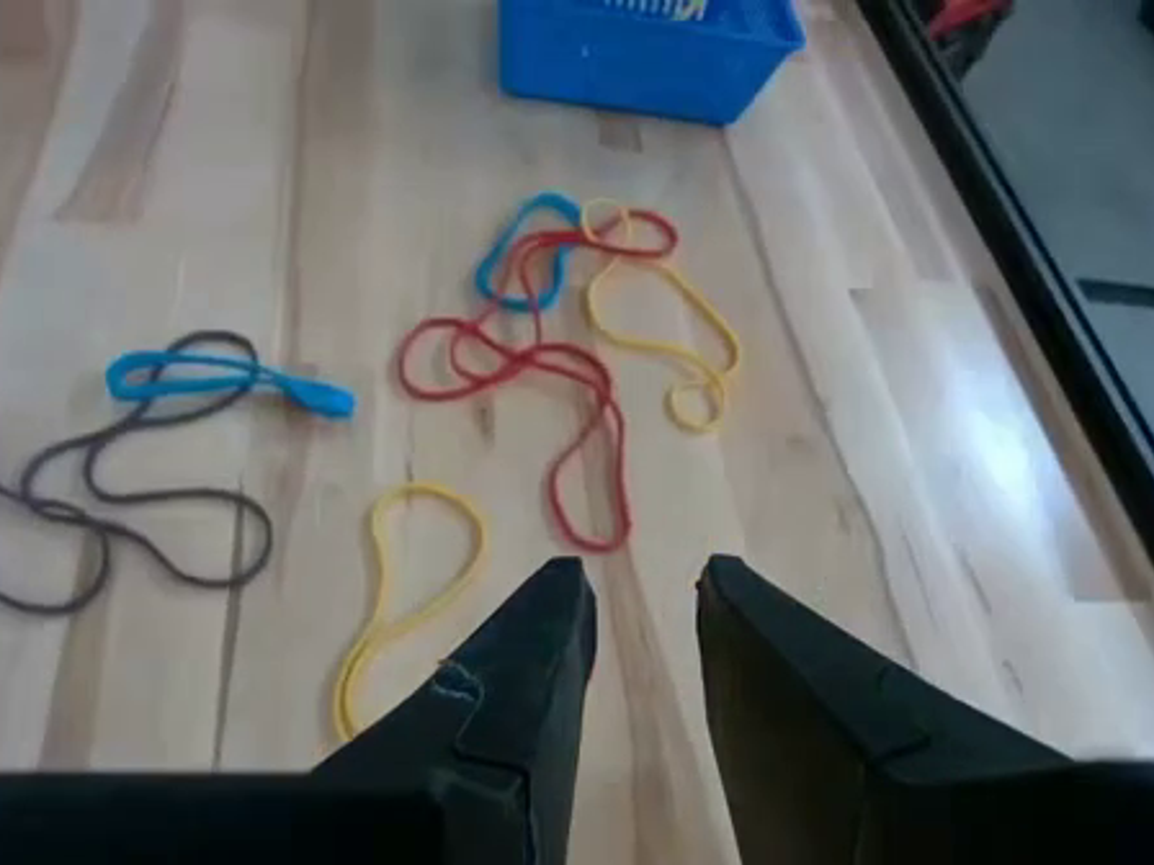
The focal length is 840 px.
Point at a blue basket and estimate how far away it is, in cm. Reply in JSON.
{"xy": [598, 52], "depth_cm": 39.9}
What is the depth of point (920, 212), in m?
0.447
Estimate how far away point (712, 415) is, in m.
0.337
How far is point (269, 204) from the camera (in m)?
0.346
